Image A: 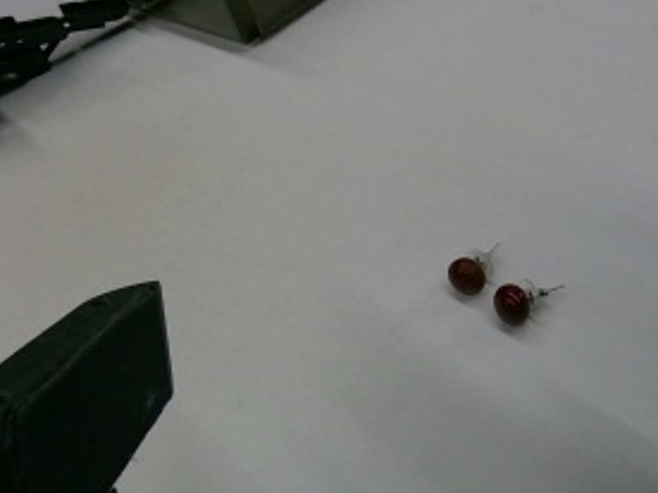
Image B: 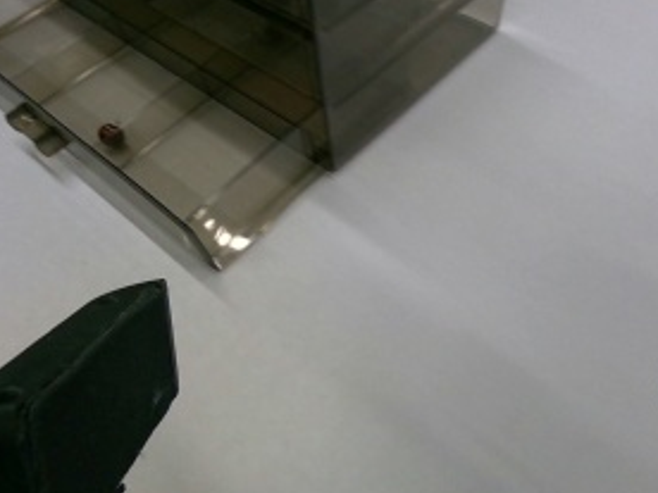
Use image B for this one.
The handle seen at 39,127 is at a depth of 24.7 centimetres.
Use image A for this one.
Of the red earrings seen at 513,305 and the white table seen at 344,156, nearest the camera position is the red earrings.
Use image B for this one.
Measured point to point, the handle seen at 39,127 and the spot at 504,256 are 21.4 centimetres apart.
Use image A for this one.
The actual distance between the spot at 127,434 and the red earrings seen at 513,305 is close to 9.9 centimetres.
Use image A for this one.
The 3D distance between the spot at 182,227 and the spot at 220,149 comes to 4.8 centimetres.
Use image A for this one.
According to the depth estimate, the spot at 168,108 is 27.8 centimetres from the camera.
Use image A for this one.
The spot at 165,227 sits 21.2 centimetres from the camera.
